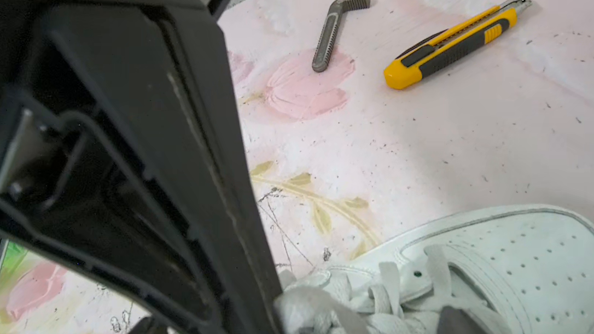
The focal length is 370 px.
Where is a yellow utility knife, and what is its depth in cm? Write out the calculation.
Position in the image: (454, 42)
Edges: (386, 79), (530, 2)
Apparent span = sqrt((530 - 386)^2 + (79 - 2)^2) = 163 px
True span: about 15.8 cm
Distance = focal length * true span / apparent span = 370 * 15.8 / 163 = 35.9 cm
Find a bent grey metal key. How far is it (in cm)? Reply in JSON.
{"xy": [333, 29], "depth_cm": 44.0}
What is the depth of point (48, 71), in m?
0.07
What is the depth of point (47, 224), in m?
0.09
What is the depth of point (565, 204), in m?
0.24
